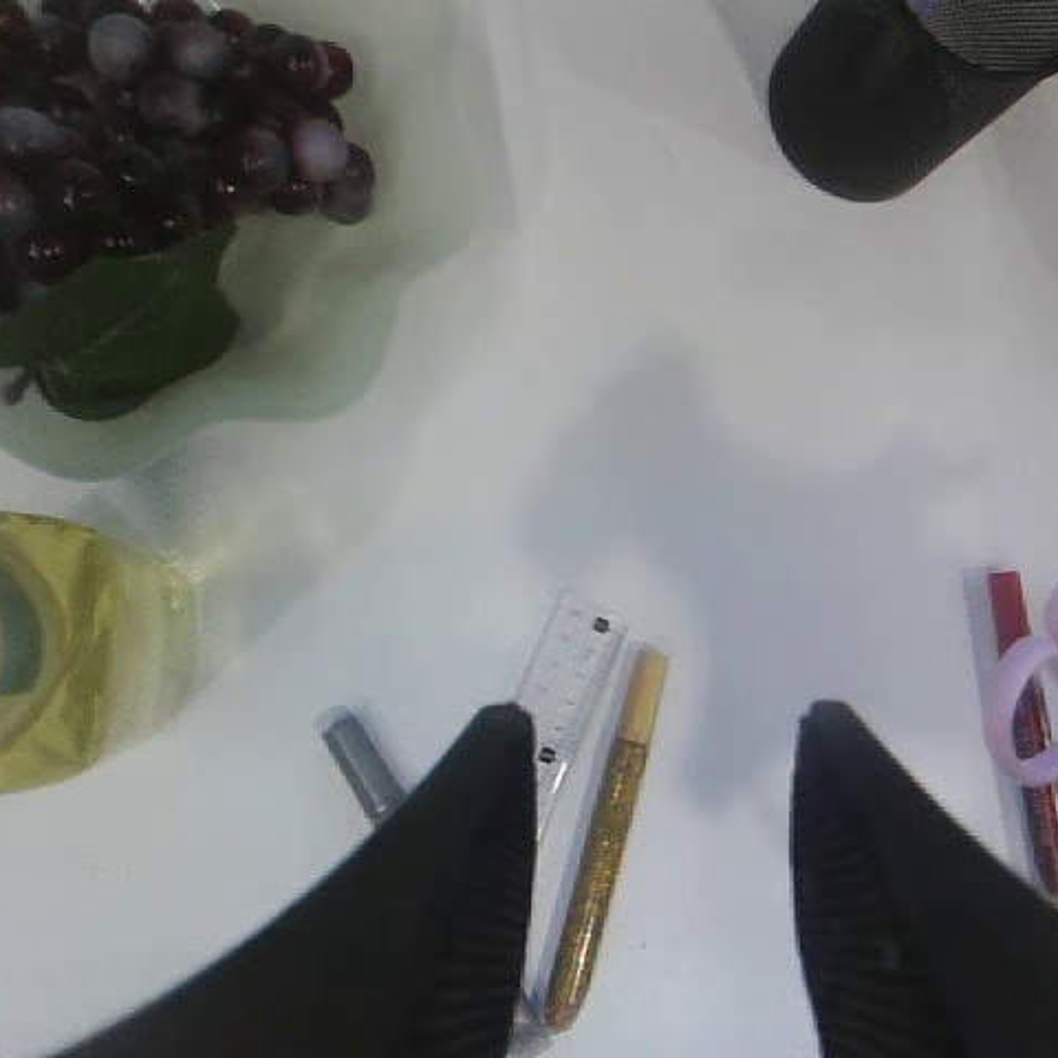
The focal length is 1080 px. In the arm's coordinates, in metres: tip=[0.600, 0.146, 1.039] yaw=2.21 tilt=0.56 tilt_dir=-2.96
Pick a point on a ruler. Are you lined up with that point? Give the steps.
Ruler: pixel (563, 702)
Going straight down, the gripper lands at: (448, 681)
Offset right in the picture ~ 0.040 m
Offset up in the picture ~ -0.008 m
Picture right, in the arm's axes = (cos(yaw), sin(yaw)) = (cos(2.21), sin(2.21)) = (-0.597, 0.803)
Picture up, in the arm's axes = (-sin(yaw), cos(yaw)) = (-0.803, -0.597)
Move = offset right * picture right + offset up * picture up = 0.040 * (-0.597, 0.803) + (-0.008) * (-0.803, -0.597) = (-0.017, 0.037) m
Goal = tip + move = (0.600, 0.146) + (-0.017, 0.037) = (0.583, 0.183) m
Length of the move = sqrt((-0.017)**2 + 0.037**2) = 0.041 m
Lined up (within 0.02 m)? 0.041 >= 0.02, so no
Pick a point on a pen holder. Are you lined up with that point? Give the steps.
Pen holder: pixel (922, 76)
Going straight down, the gripper lands at: (448, 681)
Offset right in the picture ~ 0.141 m
Offset up in the picture ~ 0.202 m
Picture right, in the arm's axes = (cos(yaw), sin(yaw)) = (cos(2.21), sin(2.21)) = (-0.597, 0.803)
Picture up, in the arm's axes = (-sin(yaw), cos(yaw)) = (-0.803, -0.597)
Move = offset right * picture right + offset up * picture up = 0.141 * (-0.597, 0.803) + 0.202 * (-0.803, -0.597) = (-0.246, -0.007) m
Goal = tip + move = (0.600, 0.146) + (-0.246, -0.007) = (0.354, 0.139) m
Length of the move = sqrt((-0.246)**2 + (-0.007)**2) = 0.246 m
Lined up (within 0.02 m)? 0.246 >= 0.02, so no
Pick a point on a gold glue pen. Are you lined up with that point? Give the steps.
Gold glue pen: pixel (605, 862)
Going straight down, the gripper lands at: (448, 681)
Offset right in the picture ~ 0.056 m
Offset up in the picture ~ -0.063 m
Picture right, in the arm's axes = (cos(yaw), sin(yaw)) = (cos(2.21), sin(2.21)) = (-0.597, 0.803)
Picture up, in the arm's axes = (-sin(yaw), cos(yaw)) = (-0.803, -0.597)
Move = offset right * picture right + offset up * picture up = 0.056 * (-0.597, 0.803) + (-0.063) * (-0.803, -0.597) = (0.017, 0.083) m
Goal = tip + move = (0.600, 0.146) + (0.017, 0.083) = (0.617, 0.229) m
Length of the move = sqrt(0.017**2 + 0.083**2) = 0.085 m
Lined up (within 0.02 m)? 0.085 >= 0.02, so no
